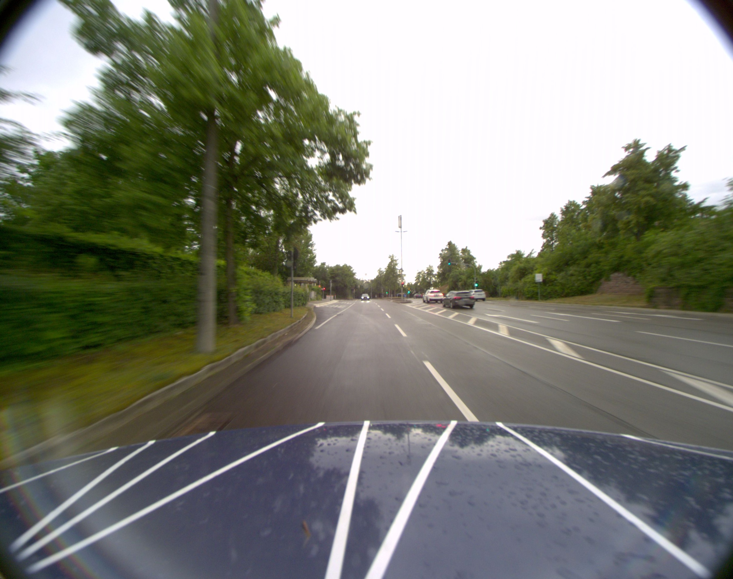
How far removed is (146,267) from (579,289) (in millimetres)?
32021

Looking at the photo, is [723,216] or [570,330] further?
[723,216]

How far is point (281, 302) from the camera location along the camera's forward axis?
1270 cm

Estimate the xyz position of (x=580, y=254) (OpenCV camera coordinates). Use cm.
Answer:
(2217, -395, 2677)

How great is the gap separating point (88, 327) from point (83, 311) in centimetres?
28

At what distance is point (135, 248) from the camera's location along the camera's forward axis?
9047 mm

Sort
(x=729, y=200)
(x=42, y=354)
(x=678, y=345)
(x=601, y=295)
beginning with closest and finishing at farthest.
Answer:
1. (x=42, y=354)
2. (x=678, y=345)
3. (x=729, y=200)
4. (x=601, y=295)

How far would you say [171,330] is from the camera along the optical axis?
5807 millimetres

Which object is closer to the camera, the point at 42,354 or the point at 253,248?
the point at 42,354

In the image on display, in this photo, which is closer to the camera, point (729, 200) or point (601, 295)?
point (729, 200)

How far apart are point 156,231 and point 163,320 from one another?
180 cm

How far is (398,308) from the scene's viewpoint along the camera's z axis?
78.1 ft

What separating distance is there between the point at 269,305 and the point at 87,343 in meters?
7.56

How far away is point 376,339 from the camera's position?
877cm

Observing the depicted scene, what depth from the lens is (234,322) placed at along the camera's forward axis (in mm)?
7276

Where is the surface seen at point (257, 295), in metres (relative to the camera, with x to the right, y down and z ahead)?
(-4.33, 0.14, 10.07)

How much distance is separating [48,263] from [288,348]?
6.39 metres

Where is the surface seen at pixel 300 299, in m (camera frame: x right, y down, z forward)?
(-4.44, 0.49, 16.92)

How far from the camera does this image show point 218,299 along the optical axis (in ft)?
24.6

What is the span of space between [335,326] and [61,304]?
9.05 meters

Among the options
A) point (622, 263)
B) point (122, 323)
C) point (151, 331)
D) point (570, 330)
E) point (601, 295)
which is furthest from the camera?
point (601, 295)

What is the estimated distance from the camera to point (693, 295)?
12837 millimetres

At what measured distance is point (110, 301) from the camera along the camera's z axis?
4261mm
